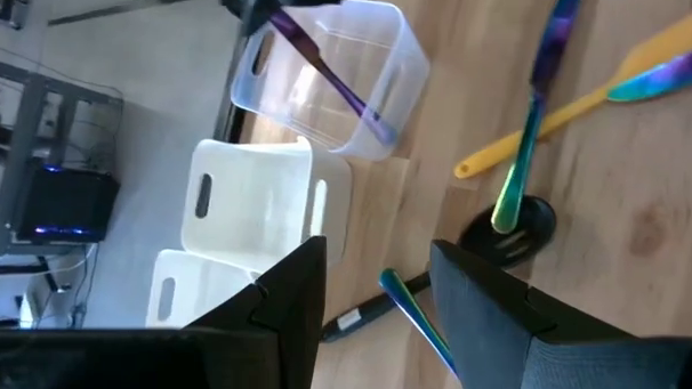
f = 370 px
Q1. Quick one: pixel column 182, row 170 nearer the lens than the teal handle at column 415, row 313? True or false?
A1. False

Q2. Which has the lower depth value, pixel column 73, row 41 or the purple utensil at column 330, row 72?
A2. The purple utensil at column 330, row 72

Q3. how far away is pixel column 102, row 301 from the camera in this shot
I need it in cm.
A3. 249.9 cm

Q4. For this image, is pixel column 594, row 165 less than 36 cm away from the camera? True or false?
A4. True

Q5. How far is pixel column 560, row 219 from where the picture was taken (cm)?
A5. 29.3 cm

